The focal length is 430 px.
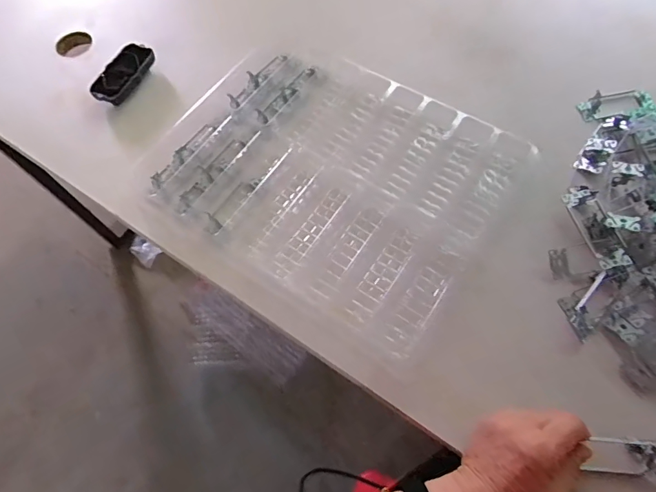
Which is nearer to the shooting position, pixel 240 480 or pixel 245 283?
pixel 245 283

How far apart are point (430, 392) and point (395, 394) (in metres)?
0.04

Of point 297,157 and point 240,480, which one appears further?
point 240,480

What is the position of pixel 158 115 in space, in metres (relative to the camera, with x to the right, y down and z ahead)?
(-0.246, -0.190, 0.620)

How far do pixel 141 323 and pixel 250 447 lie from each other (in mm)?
478

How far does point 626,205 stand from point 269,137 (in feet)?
1.50

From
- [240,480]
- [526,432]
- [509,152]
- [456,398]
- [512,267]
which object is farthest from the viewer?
[240,480]

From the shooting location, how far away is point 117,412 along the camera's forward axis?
1168 mm

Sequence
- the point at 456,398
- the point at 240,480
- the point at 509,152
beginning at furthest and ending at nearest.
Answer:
the point at 240,480 > the point at 509,152 > the point at 456,398

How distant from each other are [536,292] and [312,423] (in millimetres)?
771

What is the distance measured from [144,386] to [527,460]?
109.3 centimetres

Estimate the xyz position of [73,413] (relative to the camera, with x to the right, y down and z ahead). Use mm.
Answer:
(-698, 459, 1171)

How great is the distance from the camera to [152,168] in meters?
0.57

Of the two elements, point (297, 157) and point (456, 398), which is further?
point (297, 157)

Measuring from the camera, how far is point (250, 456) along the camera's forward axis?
1.09 m

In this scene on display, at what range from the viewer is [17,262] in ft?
4.84

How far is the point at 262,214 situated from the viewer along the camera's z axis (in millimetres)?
547

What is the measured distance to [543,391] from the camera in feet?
1.49

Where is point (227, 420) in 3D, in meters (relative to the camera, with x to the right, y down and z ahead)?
(-0.263, 0.456, 1.119)

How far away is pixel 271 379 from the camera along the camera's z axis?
1106 millimetres

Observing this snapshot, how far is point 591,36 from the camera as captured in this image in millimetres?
820

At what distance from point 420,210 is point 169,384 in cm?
95.0

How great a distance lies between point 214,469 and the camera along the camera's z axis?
42.53 inches
